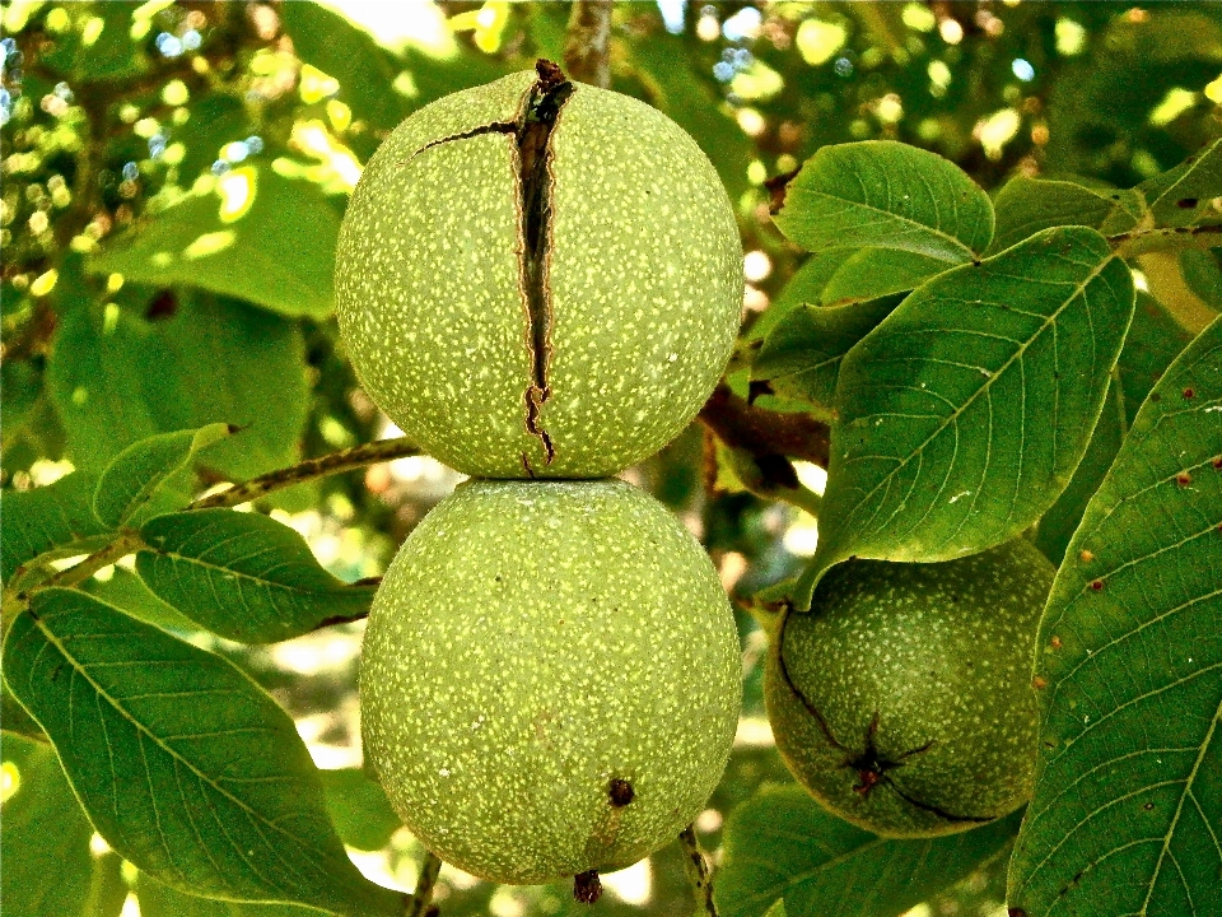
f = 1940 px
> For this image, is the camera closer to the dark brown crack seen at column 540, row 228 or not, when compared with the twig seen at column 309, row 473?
Yes.
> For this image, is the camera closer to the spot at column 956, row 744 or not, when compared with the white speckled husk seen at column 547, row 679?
No.
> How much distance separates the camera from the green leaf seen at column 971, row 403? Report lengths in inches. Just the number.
9.1
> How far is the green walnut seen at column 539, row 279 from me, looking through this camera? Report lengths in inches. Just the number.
8.8
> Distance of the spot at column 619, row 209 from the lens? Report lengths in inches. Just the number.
8.8
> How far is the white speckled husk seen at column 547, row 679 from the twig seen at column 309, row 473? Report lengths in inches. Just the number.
2.6
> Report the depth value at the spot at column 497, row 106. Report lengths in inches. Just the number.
9.1
